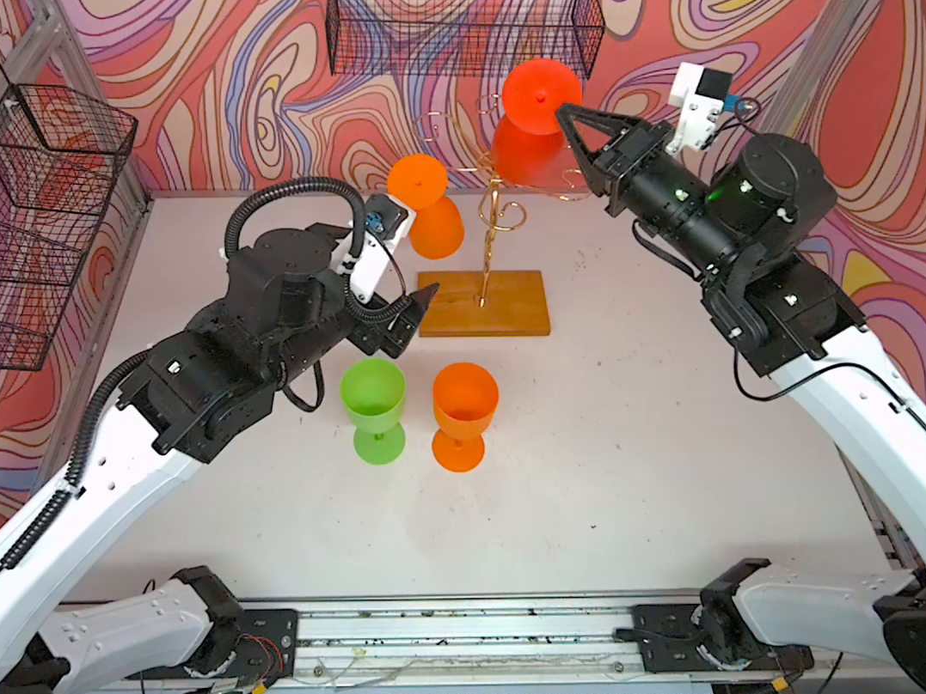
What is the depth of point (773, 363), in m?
0.476
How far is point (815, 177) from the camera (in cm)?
44.2
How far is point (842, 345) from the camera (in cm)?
45.7
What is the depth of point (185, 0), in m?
0.981
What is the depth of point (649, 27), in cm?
104.0
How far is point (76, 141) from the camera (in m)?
1.026
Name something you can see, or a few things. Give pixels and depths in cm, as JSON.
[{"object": "green wine glass", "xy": [376, 386], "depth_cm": 83.7}]
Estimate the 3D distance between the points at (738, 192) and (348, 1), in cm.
73.2
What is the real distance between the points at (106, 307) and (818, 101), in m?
1.280
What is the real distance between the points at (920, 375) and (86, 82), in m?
1.311
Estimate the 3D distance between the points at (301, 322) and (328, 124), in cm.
76.0
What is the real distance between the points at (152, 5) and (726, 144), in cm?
105.5
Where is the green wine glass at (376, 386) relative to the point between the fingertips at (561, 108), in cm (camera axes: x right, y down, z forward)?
-19.0, 31.4, 24.2
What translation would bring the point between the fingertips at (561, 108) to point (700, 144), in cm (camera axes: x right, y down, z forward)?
11.2, 4.1, -4.2
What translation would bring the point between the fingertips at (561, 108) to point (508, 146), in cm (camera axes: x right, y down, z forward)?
-3.1, 1.4, 13.0
